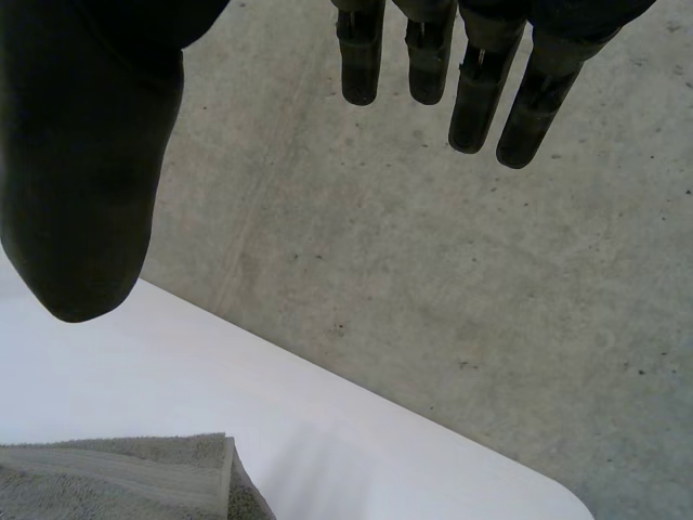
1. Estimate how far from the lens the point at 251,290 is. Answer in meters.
Approx. 0.719 m.
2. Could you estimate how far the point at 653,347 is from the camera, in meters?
Approx. 0.613 m.
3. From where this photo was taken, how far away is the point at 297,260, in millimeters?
Approx. 698 mm.
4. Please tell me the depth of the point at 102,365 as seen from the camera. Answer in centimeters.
Approx. 48.4 cm.
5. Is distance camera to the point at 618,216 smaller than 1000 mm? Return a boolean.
True
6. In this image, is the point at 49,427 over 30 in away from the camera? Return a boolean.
False
